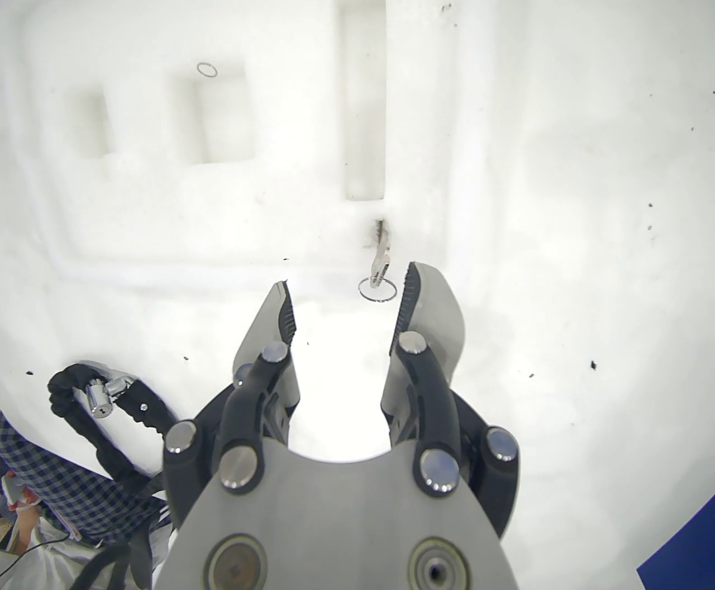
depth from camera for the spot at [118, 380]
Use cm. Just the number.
28.1

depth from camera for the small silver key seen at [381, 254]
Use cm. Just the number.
14.5

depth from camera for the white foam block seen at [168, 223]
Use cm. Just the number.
17.3

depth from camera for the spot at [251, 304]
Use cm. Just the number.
22.7

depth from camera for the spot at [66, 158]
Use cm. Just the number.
17.0

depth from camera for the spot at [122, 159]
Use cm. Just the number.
16.3

